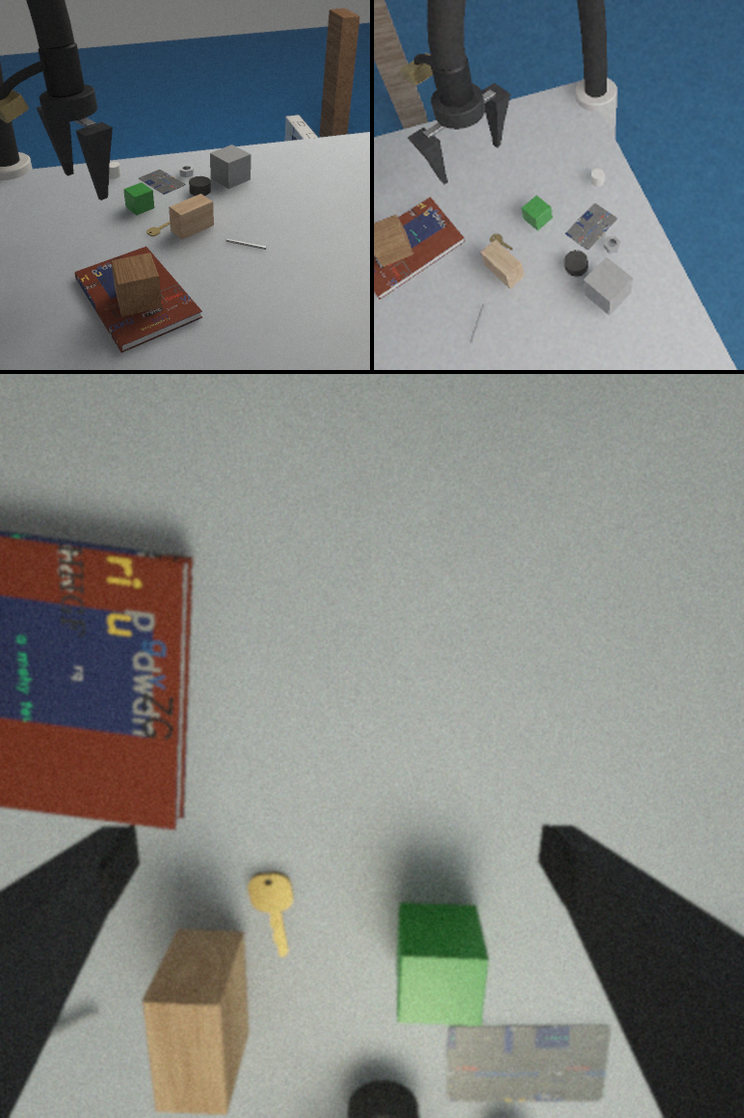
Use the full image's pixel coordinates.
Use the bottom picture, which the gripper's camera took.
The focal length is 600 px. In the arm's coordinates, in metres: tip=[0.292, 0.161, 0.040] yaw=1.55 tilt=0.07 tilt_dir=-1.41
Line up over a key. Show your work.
Key: at (271, 901)
Where the gripper would land: (359, 719)
Gap right in the image ≈ -0.041 m
Gap up in the image ≈ -0.095 m
Image right, in the arm's axes = (cos(yaw), sin(yaw)) = (cos(1.55), sin(1.55)) = (0.021, 1.000)
Image up, in the arm's axes = (-sin(yaw), cos(yaw)) = (-1.000, 0.021)
Move = gap right · image right + gap up · image up = -0.041 · (0.021, 1.000) + (-0.095) · (-1.000, 0.021) = (0.094, -0.043) m
Target = tip + move = (0.292, 0.161) + (0.094, -0.043) = (0.386, 0.118) m
Distance to move = √(0.094² + (-0.043)²) = 0.103 m
Already lined up (within 0.02 m)? 0.103 ≥ 0.02, so no
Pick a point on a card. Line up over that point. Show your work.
Card: at (527, 1062)
Where the gripper would land: (359, 719)
Gap right in the image ≈ 0.094 m
Gap up in the image ≈ -0.194 m
Image right, in the arm's axes = (cos(yaw), sin(yaw)) = (cos(1.55), sin(1.55)) = (0.021, 1.000)
Image up, in the arm's axes = (-sin(yaw), cos(yaw)) = (-1.000, 0.021)
Move = gap right · image right + gap up · image up = 0.094 · (0.021, 1.000) + (-0.194) · (-1.000, 0.021) = (0.196, 0.090) m
Target = tip + move = (0.292, 0.161) + (0.196, 0.090) = (0.488, 0.251) m
Distance to move = √(0.196² + 0.090²) = 0.216 m
Already lined up (within 0.02 m)? 0.216 ≥ 0.02, so no
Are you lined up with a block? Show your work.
Block: at (198, 1021)
Where the gripper would land: (359, 719)
Gap right in the image ≈ -0.066 m
Gap up in the image ≈ -0.124 m
Image right, in the arm's axes = (cos(yaw), sin(yaw)) = (cos(1.55), sin(1.55)) = (0.021, 1.000)
Image up, in the arm's axes = (-sin(yaw), cos(yaw)) = (-1.000, 0.021)
Move = gap right · image right + gap up · image up = -0.066 · (0.021, 1.000) + (-0.124) · (-1.000, 0.021) = (0.123, -0.069) m
Target = tip + move = (0.292, 0.161) + (0.123, -0.069) = (0.415, 0.092) m
Distance to move = √(0.123² + (-0.069)²) = 0.141 m
Lined up (within 0.02 m)? 0.141 ≥ 0.02, so no
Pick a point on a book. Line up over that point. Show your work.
Book: at (55, 666)
Where the gripper would land: (359, 719)
Gap right in the image ≈ -0.126 m
Gap up in the image ≈ 0.023 m
Image right, in the arm's axes = (cos(yaw), sin(yaw)) = (cos(1.55), sin(1.55)) = (0.021, 1.000)
Image up, in the arm's axes = (-sin(yaw), cos(yaw)) = (-1.000, 0.021)
Move = gap right · image right + gap up · image up = -0.126 · (0.021, 1.000) + 0.023 · (-1.000, 0.021) = (-0.026, -0.126) m
Target = tip + move = (0.292, 0.161) + (-0.026, -0.126) = (0.266, 0.035) m
Distance to move = √((-0.026)² + (-0.126)²) = 0.129 m
Already lined up (within 0.02 m)? 0.129 ≥ 0.02, so no
